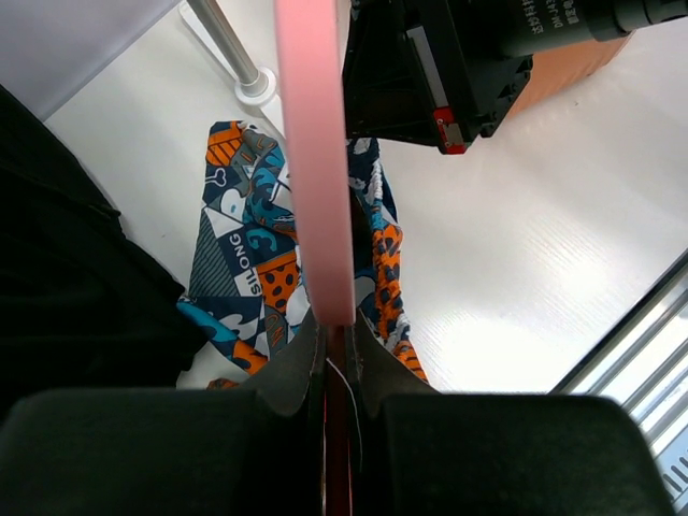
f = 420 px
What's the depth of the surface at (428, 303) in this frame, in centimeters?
44.8 cm

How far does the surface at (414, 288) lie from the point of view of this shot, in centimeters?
45.4 cm

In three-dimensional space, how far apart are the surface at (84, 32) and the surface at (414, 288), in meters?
0.567 m

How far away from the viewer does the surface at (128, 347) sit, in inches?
13.1 in

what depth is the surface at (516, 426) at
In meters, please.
0.033 m

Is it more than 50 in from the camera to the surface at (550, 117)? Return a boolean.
False

